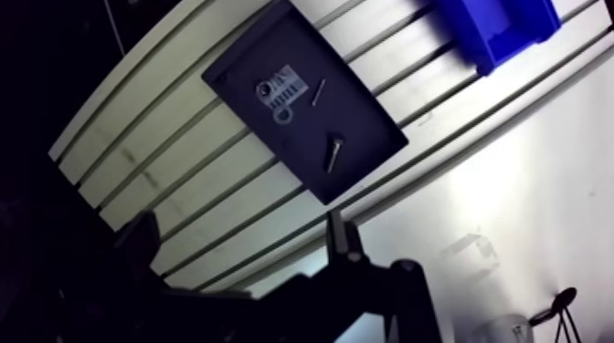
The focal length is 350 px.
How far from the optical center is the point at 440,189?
1.380ft

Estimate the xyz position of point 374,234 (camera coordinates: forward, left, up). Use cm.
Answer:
(45.4, -9.3, -7.1)

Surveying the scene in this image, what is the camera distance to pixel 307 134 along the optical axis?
406mm

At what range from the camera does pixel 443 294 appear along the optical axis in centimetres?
49.3

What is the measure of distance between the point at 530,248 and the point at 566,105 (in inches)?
8.89

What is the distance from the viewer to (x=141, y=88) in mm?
394

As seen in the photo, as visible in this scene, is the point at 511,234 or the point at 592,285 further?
the point at 592,285

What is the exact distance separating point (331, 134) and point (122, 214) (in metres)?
0.327

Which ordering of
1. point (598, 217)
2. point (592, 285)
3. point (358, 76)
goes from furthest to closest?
point (592, 285) > point (598, 217) > point (358, 76)

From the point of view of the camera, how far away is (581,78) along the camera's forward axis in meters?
0.344

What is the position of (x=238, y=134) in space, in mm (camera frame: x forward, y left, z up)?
(424, 79, 57)

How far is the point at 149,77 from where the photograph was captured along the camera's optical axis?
0.388m

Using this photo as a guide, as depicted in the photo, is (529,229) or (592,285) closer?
(529,229)

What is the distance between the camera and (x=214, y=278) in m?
0.522

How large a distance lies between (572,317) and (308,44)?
0.723m

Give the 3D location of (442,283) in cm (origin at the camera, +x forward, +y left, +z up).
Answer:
(48.4, -21.0, -15.5)

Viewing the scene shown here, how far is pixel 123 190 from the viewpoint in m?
0.455

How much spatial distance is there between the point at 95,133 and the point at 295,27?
0.304 m

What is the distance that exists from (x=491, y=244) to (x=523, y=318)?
0.698ft

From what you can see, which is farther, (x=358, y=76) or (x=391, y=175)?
(x=391, y=175)

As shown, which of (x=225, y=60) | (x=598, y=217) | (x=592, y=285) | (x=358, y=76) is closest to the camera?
(x=225, y=60)

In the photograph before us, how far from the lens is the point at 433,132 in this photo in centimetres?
40.2

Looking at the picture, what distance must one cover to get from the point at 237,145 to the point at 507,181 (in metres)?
0.356
